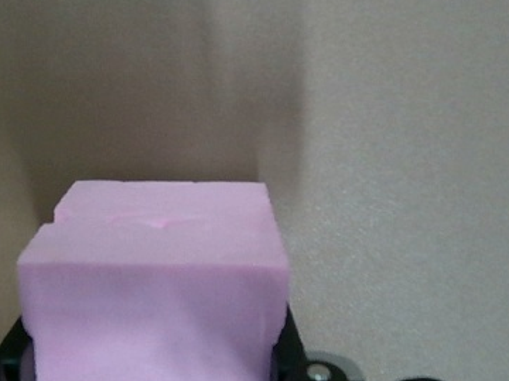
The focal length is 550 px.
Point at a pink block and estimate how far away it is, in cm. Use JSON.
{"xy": [154, 284], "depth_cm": 12.1}
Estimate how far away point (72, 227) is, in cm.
14.0
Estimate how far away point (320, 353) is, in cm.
18.5
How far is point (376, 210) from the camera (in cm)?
18.3
